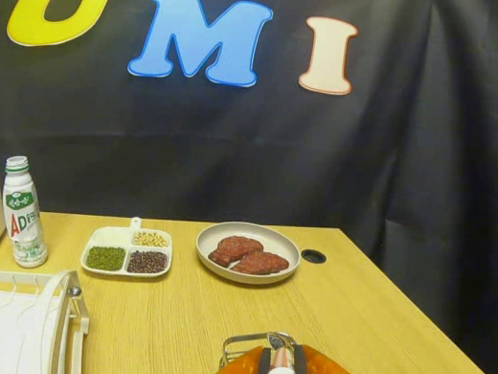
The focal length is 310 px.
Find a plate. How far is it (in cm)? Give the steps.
Position in the image: (273, 240)
Edges: (197, 240), (297, 265)
Span in the image = sqrt((297 - 197)^2 + (265 - 240)^2) = 103 px
Physical span: about 20.7 cm
Distance = focal length * physical span / span in the image = 310 * 20.7 / 103 = 62.3 cm
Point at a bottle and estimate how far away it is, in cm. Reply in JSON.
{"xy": [22, 211], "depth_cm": 33.7}
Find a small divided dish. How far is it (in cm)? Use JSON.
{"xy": [111, 237], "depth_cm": 53.7}
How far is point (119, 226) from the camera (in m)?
0.58
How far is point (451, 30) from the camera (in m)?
0.76
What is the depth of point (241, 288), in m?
0.52
